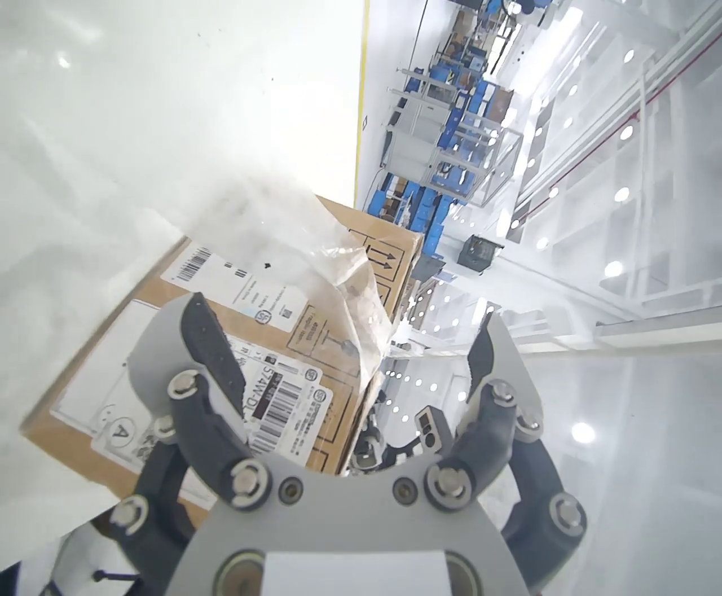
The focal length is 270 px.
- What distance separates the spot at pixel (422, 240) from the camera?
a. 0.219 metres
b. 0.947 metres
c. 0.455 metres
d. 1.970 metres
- a.
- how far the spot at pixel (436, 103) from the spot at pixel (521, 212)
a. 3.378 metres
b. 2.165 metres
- a.
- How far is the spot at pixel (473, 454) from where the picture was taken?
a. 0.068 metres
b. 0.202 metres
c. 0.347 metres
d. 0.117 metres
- a.
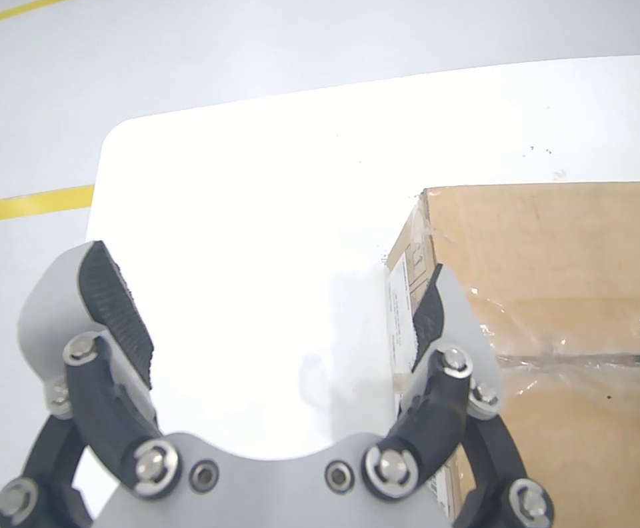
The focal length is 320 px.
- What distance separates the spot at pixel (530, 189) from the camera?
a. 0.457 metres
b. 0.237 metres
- b.
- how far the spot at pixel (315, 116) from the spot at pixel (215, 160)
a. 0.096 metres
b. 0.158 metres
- b.
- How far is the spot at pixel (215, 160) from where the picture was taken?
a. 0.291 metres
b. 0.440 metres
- b.
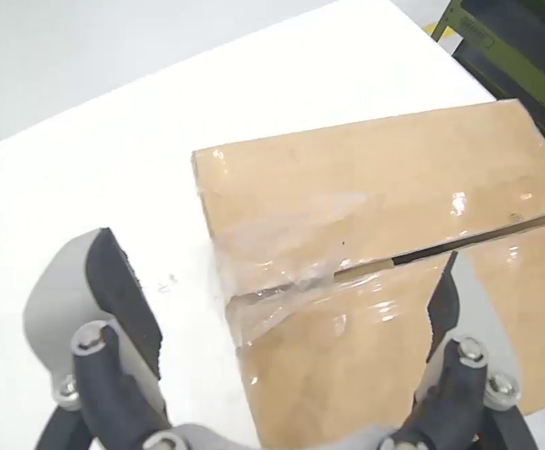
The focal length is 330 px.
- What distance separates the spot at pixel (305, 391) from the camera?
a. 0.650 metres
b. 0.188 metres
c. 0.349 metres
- b.
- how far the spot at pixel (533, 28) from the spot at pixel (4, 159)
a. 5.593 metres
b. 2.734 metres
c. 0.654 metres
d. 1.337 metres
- d.
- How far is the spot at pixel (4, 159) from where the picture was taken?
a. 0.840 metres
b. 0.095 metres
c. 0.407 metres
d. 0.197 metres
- c.
